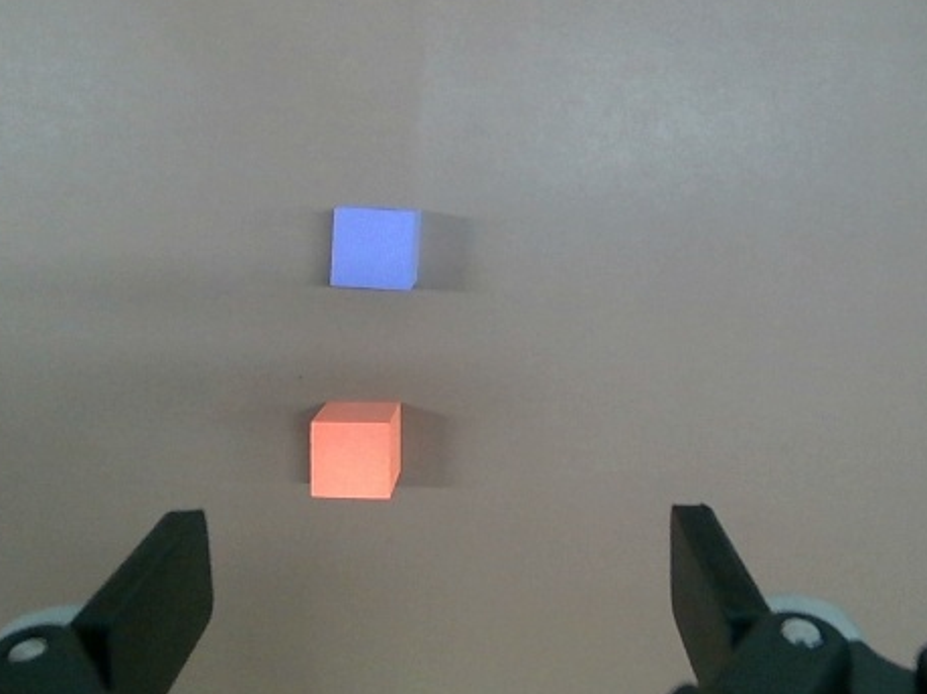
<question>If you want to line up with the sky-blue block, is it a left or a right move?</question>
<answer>left</answer>
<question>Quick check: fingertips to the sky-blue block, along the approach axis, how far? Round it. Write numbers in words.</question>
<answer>seventeen inches</answer>
